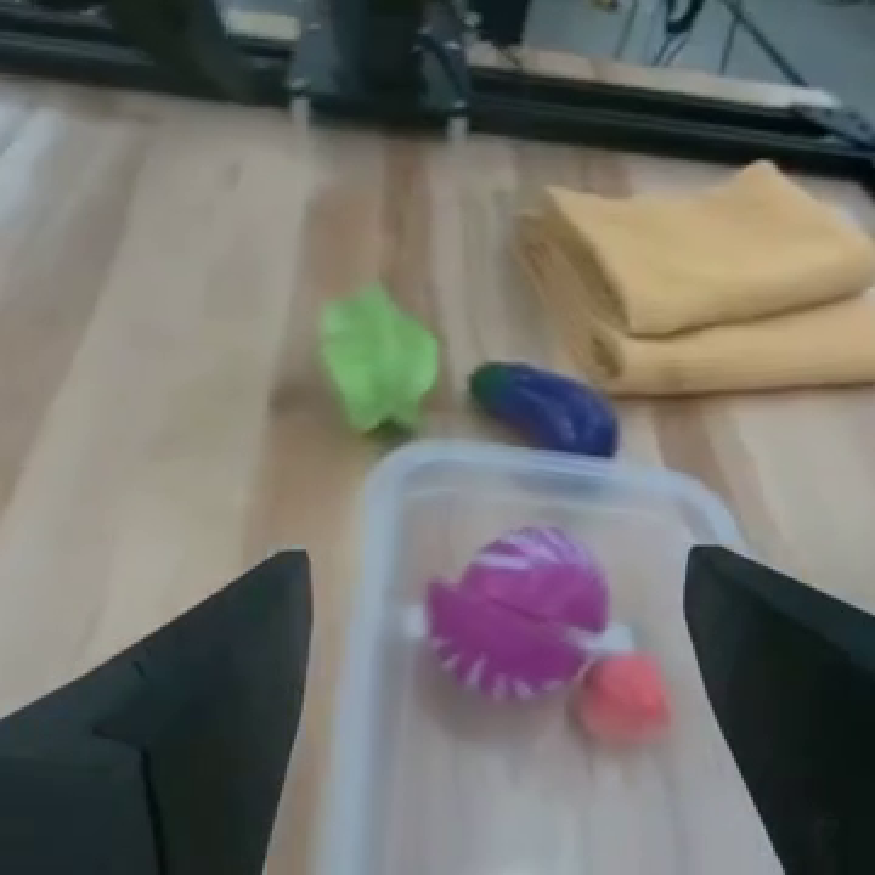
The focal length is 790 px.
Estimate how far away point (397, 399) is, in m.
0.321
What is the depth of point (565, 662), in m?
0.245
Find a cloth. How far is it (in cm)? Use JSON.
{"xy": [732, 253], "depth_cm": 41.8}
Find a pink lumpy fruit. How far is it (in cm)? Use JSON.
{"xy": [511, 618], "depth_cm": 24.2}
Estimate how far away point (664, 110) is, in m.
0.600
